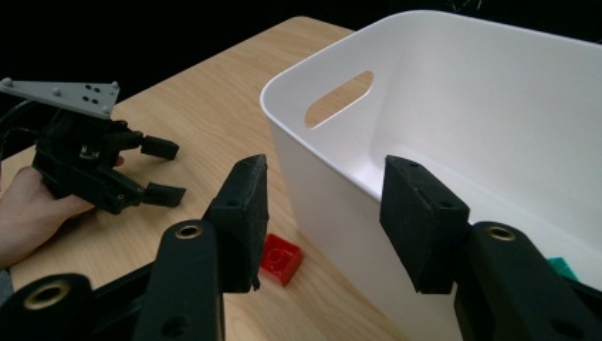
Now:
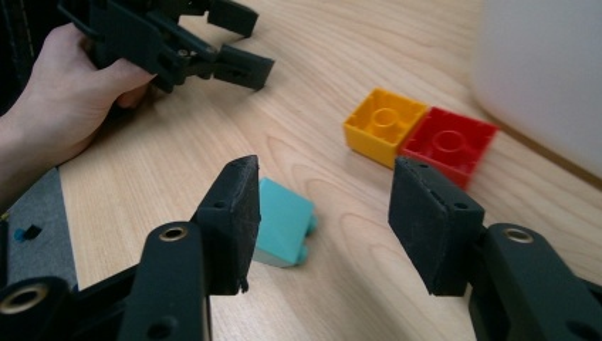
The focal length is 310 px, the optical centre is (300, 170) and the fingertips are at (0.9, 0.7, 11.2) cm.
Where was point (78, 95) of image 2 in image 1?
[38, 220]
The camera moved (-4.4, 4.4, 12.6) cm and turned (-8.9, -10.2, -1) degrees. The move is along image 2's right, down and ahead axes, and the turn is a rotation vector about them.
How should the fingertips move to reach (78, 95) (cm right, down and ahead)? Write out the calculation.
Match in image 1: (38, 220)
Lens distortion: small
Corrected for the turn = (38, 220) rotated by (8.9, 10.2, 1) degrees = (123, 165)
Parallax in y = 165 - 95 = 70 px
Pixels from centre = 165 - 170 = -5 px
Depth = (focal length * move down - pixels from centre * move ahead) / parallax = (310 * 4.4 - (-5) * 12.6) / 70 = (1364 - (-63)) / 70 = 1427 / 70 = 20.4 cm
Right of the camera ≈ -14.8 cm
Down from the camera ≈ -4.9 cm
From the fingertips = (right, down, depth) - fingertips = (-14.8, -4.9, 20.4) - (0.9, 0.7, 11.2) = (-15.7, -5.6, 9.2) cm
Between the fingers? no
